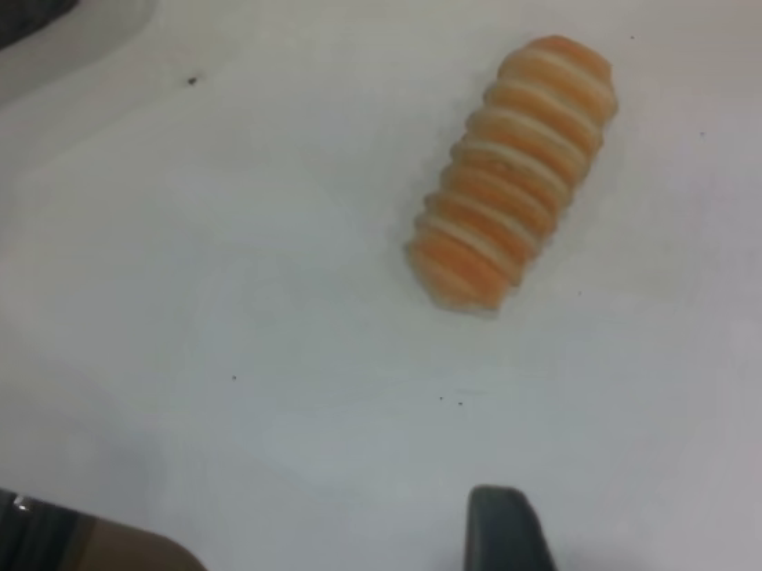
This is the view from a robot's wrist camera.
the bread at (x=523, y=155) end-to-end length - 0.149 m.
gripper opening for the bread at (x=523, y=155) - 0.062 m.
